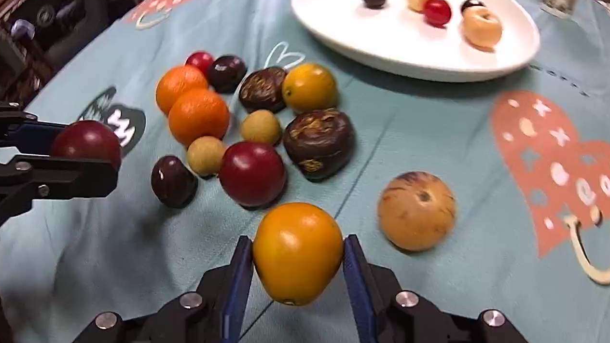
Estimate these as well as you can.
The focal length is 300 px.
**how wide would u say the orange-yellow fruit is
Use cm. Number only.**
3.5

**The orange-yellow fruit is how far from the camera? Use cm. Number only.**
10.4

